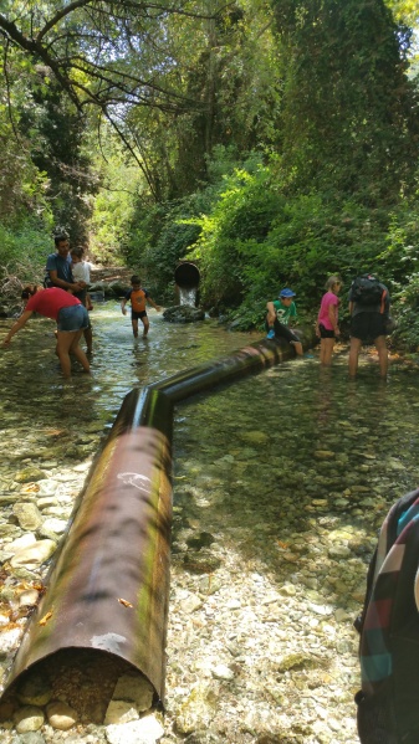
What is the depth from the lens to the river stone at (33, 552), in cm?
314.6
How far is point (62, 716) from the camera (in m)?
2.006
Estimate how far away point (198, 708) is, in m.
2.105
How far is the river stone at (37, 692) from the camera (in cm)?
210.4
